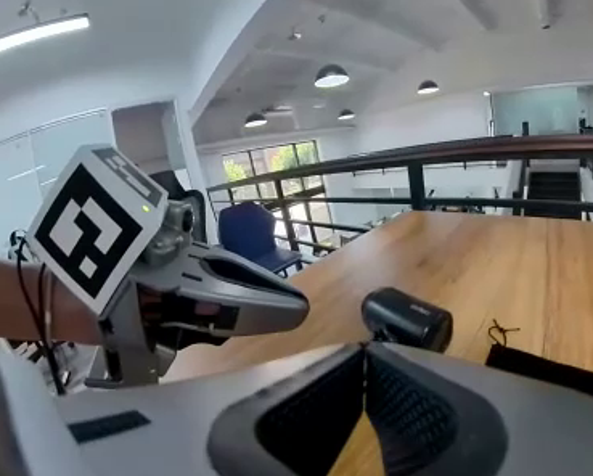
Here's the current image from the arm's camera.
Question: Depth-wise, pixel <449, 361> or pixel <500, 222>: which comes first? Answer in a sentence.
Answer: Between pixel <449, 361> and pixel <500, 222>, the one closer to the camera is pixel <449, 361>.

Question: What is the direct line distance between pixel <423, 328> and pixel <500, 222>? Tell me briefly.
Answer: Straight-line distance, pixel <423, 328> to pixel <500, 222>: 54 centimetres.

Question: Tell me the distance from the viewpoint to pixel <359, 61>. Answer in a sentence.
Answer: Pixel <359, 61> sits 464 centimetres from the camera.

Question: Who's closer to the camera, pixel <225, 317> or pixel <527, 311>? Answer in a sentence.
Answer: Between pixel <225, 317> and pixel <527, 311>, the one closer to the camera is pixel <225, 317>.

Question: Compute the depth of pixel <423, 328> in camera coordinates. Answer in a sentence.
Answer: Pixel <423, 328> lies at roughly 23 centimetres from the camera.

Question: What's the camera's distance to pixel <274, 378>? Answer in a sentence.
Answer: In this image, the depth of pixel <274, 378> is roughly 8 centimetres.

Question: distance between pixel <527, 311> and pixel <359, 61>? Answer in a sentence.
Answer: The real-world distance between pixel <527, 311> and pixel <359, 61> is approximately 612 centimetres.

